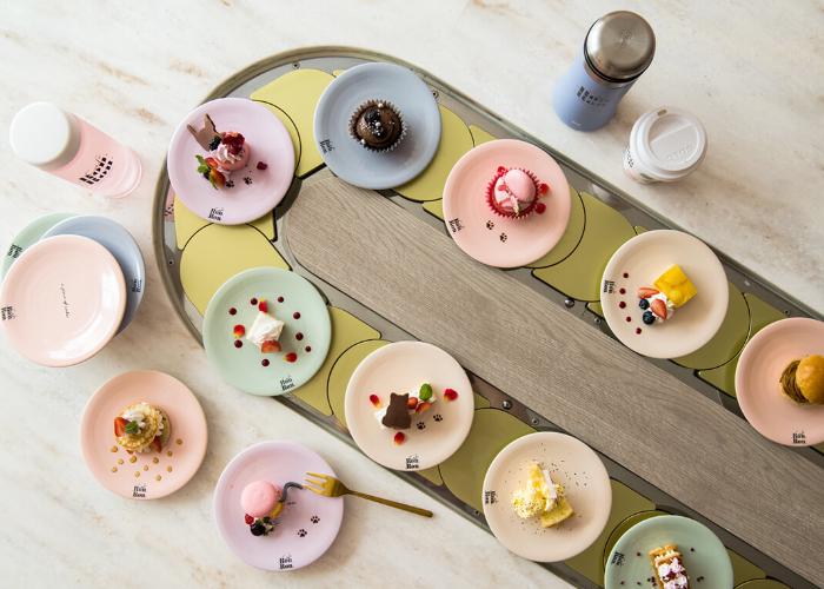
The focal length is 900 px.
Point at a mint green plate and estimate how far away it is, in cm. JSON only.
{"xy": [292, 337], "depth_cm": 104.3}
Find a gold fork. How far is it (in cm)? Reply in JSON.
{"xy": [341, 489], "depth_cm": 102.7}
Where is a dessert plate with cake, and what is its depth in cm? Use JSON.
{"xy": [546, 496], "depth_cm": 99.5}
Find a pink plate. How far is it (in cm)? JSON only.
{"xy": [493, 226], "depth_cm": 104.0}
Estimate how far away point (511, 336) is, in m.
1.041
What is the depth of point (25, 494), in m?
1.070
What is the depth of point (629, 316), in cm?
103.0
